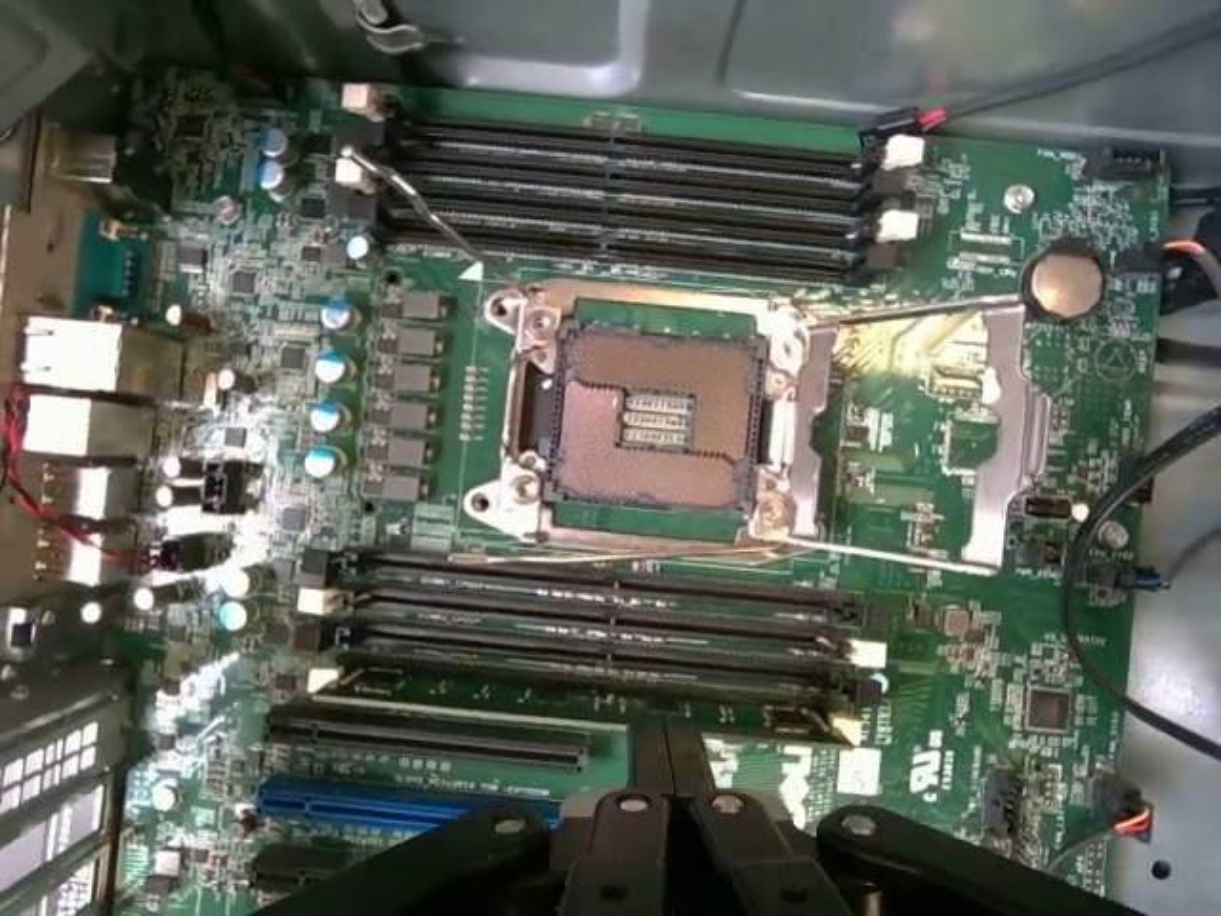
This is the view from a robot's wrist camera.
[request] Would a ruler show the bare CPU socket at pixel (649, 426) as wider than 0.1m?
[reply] no
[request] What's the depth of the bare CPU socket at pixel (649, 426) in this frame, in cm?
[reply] 21.7cm
